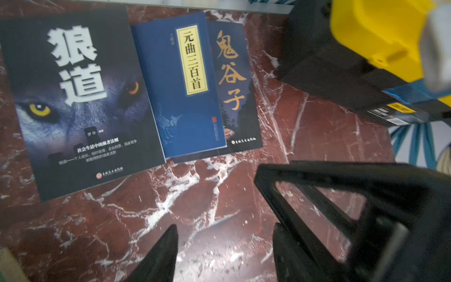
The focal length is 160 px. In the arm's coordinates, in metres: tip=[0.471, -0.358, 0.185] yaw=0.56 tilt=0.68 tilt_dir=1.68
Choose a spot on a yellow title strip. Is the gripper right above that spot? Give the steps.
Yellow title strip: at (192, 60)
Where the gripper would land: (190, 189)
Gap right in the image ≈ -0.007 m
Gap up in the image ≈ 0.173 m
Image right, in the arm's axes = (cos(yaw), sin(yaw)) = (cos(0.56), sin(0.56)) = (0.847, 0.531)
Image up, in the arm's axes = (-sin(yaw), cos(yaw)) = (-0.531, 0.847)
Move = gap right × image right + gap up × image up = -0.007 × (0.847, 0.531) + 0.173 × (-0.531, 0.847) = (-0.098, 0.143) m
Goal = tip + move = (0.471, -0.358) + (-0.098, 0.143) = (0.373, -0.215) m
Distance to move = √((-0.098)² + 0.143²) = 0.173 m
Lined up (within 0.02 m)? 0.173 ≥ 0.02, so no
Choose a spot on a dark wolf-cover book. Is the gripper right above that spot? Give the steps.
Dark wolf-cover book: at (80, 102)
Where the gripper would land: (190, 189)
Gap right in the image ≈ -0.142 m
Gap up in the image ≈ 0.109 m
Image right, in the arm's axes = (cos(yaw), sin(yaw)) = (cos(0.56), sin(0.56)) = (0.847, 0.531)
Image up, in the arm's axes = (-sin(yaw), cos(yaw)) = (-0.531, 0.847)
Move = gap right × image right + gap up × image up = -0.142 × (0.847, 0.531) + 0.109 × (-0.531, 0.847) = (-0.178, 0.017) m
Goal = tip + move = (0.471, -0.358) + (-0.178, 0.017) = (0.293, -0.341) m
Distance to move = √((-0.178)² + 0.017²) = 0.179 m
Lined up (within 0.02 m)? 0.179 ≥ 0.02, so no
